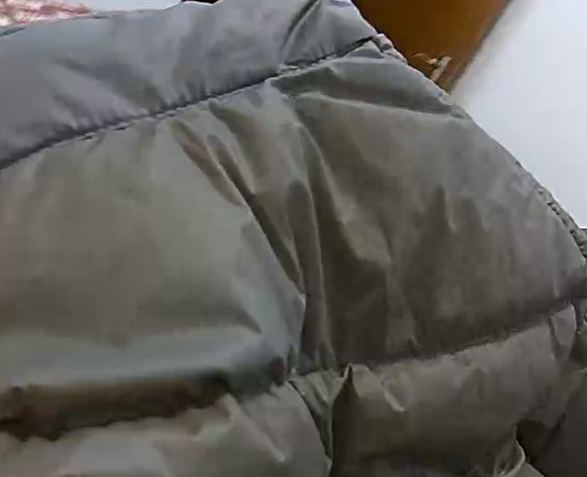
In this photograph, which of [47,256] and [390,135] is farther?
[390,135]

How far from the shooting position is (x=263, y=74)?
129mm

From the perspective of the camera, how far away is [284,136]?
11.7 cm

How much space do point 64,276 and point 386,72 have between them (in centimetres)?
9.4

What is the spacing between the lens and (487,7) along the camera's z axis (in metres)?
2.055

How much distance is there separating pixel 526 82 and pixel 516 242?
2.142 m

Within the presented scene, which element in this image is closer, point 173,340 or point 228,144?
point 173,340

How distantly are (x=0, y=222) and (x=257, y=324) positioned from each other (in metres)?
0.048

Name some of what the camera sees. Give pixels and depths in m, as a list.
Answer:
- large grey puffer jacket (193,303): 0.088 m

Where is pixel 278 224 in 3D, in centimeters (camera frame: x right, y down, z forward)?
(-0.3, -0.3, 10.9)

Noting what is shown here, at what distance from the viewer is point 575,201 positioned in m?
1.751

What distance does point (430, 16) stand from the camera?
7.418ft

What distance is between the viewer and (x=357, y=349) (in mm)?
115

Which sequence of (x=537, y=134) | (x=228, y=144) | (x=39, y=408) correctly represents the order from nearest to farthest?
1. (x=39, y=408)
2. (x=228, y=144)
3. (x=537, y=134)

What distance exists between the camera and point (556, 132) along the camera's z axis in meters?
1.853

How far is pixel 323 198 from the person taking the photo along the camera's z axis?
4.60 inches

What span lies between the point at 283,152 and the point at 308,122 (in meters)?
0.014

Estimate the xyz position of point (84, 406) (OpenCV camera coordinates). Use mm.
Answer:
(-30, 24, 73)
